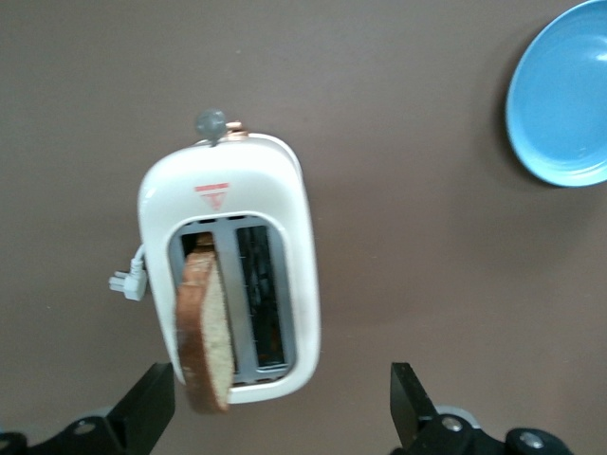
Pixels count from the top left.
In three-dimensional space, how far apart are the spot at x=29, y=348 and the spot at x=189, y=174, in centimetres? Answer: 38.7 centimetres
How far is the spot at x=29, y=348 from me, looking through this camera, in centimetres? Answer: 46.4 centimetres
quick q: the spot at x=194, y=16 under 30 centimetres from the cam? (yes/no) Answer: no
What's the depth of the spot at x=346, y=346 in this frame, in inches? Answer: 19.8 inches
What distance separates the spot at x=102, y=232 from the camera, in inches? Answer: 17.0 inches
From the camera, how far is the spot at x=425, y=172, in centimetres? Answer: 44.2 centimetres
